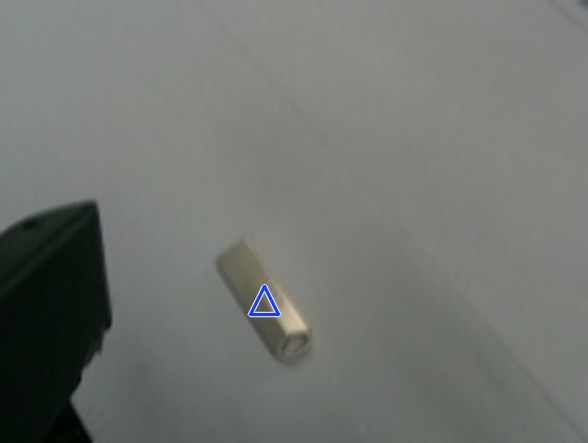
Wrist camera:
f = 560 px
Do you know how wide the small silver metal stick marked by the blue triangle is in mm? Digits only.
14
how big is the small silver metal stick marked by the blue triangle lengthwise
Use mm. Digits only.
38
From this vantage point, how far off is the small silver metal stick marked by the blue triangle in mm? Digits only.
165
